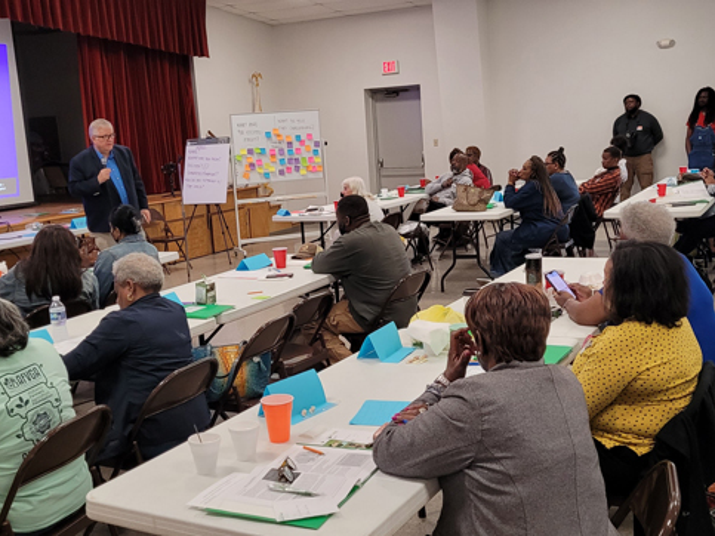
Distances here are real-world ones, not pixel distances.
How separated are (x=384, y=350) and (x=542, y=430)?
1.22 metres

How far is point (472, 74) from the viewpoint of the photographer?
12.0 m

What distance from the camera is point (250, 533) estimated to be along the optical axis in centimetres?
162

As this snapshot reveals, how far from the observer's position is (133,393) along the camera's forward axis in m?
2.86

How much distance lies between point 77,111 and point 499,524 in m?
9.12

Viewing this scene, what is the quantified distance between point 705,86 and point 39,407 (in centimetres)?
1108

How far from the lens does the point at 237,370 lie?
3261 millimetres

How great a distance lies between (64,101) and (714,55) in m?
8.86

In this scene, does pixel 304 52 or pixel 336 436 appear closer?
pixel 336 436

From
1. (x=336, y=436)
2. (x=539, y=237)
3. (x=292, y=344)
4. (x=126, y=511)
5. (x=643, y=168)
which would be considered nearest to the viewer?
(x=126, y=511)

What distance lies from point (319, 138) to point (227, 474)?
800cm

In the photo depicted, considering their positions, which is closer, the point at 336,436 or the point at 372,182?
the point at 336,436

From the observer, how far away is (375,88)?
1294 centimetres

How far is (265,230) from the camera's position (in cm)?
1173

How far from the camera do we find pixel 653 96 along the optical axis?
450 inches

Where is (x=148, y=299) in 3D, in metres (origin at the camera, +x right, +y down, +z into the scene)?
(-0.80, 0.12, 2.93)

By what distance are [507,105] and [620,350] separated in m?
10.8

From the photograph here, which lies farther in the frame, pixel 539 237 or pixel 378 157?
pixel 378 157

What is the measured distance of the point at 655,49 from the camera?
445 inches

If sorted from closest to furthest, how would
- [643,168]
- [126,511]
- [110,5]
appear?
[126,511], [110,5], [643,168]

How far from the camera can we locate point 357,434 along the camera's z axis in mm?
2094

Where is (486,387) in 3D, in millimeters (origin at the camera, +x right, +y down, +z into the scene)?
(280, 259, 1680)

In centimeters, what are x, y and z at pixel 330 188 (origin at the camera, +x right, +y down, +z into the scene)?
(-47, -139, 1355)
